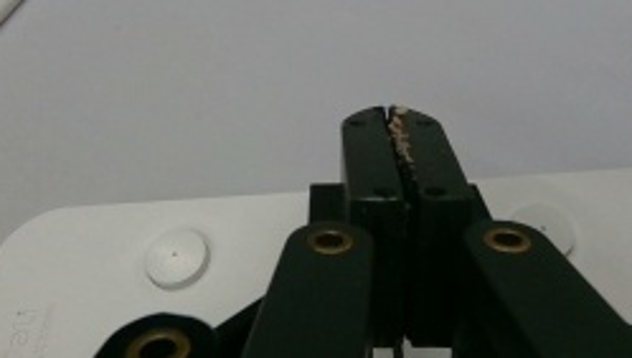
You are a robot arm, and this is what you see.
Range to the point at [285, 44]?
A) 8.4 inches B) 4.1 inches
A
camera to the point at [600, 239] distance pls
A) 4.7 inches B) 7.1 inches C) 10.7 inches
A
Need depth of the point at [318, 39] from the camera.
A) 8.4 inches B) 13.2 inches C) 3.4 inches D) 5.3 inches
A
